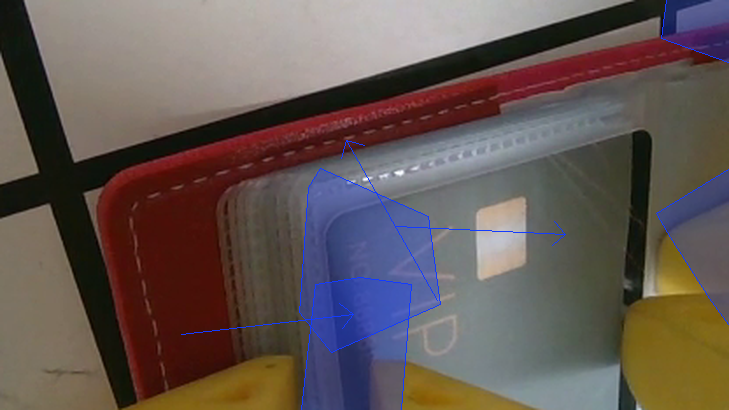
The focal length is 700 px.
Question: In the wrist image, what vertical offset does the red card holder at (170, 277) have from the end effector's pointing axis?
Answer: 2.1 centimetres up.

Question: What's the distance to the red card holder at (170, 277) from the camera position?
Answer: 8.3 centimetres.

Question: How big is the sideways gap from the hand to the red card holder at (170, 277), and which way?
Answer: 2.0 centimetres to the left.

